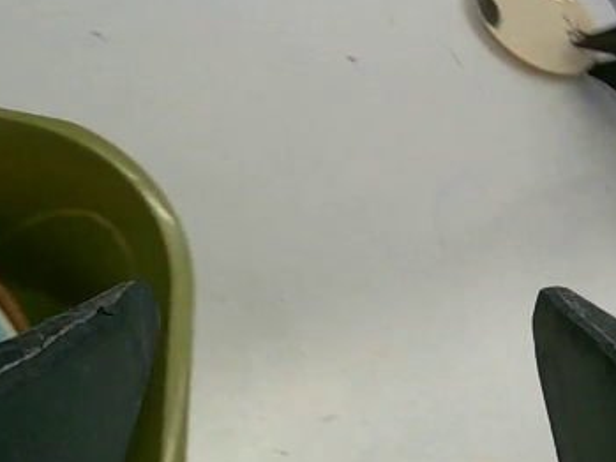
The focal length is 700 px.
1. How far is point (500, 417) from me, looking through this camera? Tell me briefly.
Maybe 0.48m.
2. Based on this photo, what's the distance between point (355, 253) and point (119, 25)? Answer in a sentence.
The distance is about 0.25m.
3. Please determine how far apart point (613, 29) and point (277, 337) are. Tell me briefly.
approx 0.44m
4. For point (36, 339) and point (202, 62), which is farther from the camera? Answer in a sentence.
The farther one is point (202, 62).
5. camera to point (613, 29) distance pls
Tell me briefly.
Somewhere near 0.63m.
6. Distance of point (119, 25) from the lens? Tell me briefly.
About 0.53m from the camera.
